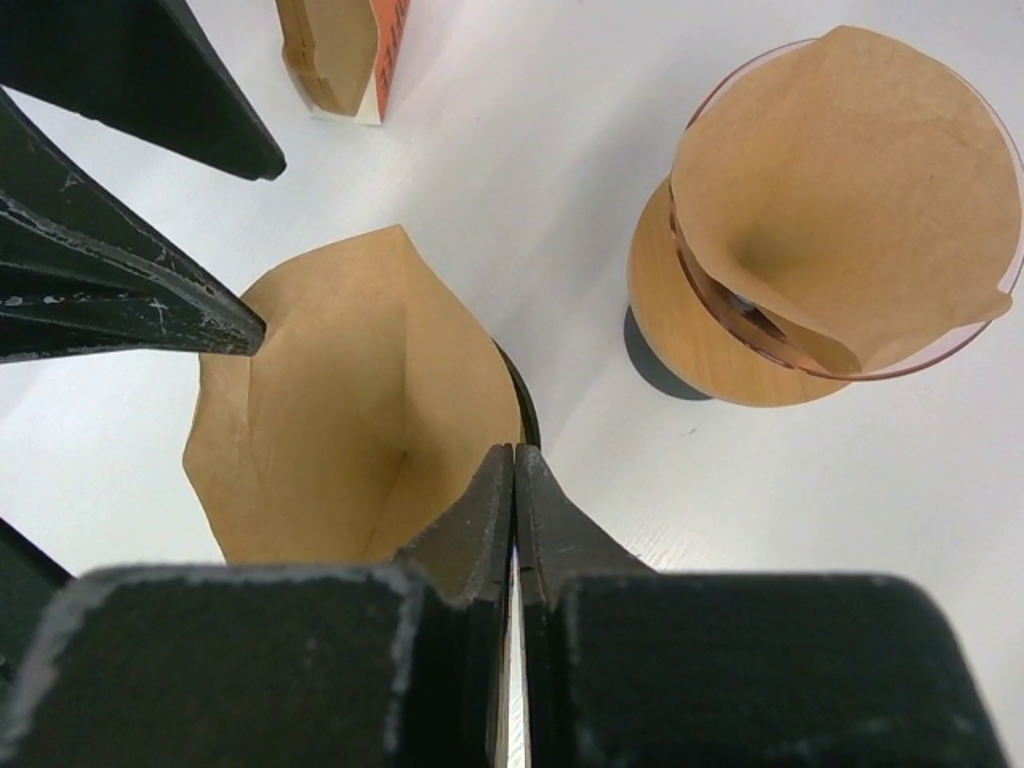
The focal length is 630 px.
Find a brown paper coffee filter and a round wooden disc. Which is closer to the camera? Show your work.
Brown paper coffee filter: at (336, 440), depth ≈ 21.2 cm
Round wooden disc: at (698, 351), depth ≈ 27.0 cm
Comparison: 21.2 < 27.0
Closer to the camera: brown paper coffee filter
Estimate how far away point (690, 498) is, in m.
0.40
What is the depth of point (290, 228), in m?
0.43
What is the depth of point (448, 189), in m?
0.43
